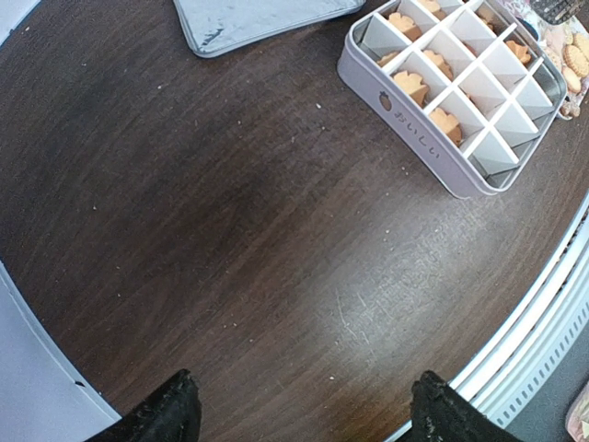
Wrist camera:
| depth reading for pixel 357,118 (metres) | 0.26 |
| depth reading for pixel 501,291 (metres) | 0.27 |
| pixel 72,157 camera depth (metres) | 0.25 |
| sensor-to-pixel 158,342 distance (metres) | 0.25 |
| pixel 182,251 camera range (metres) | 0.26 |
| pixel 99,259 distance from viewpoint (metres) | 0.25 |
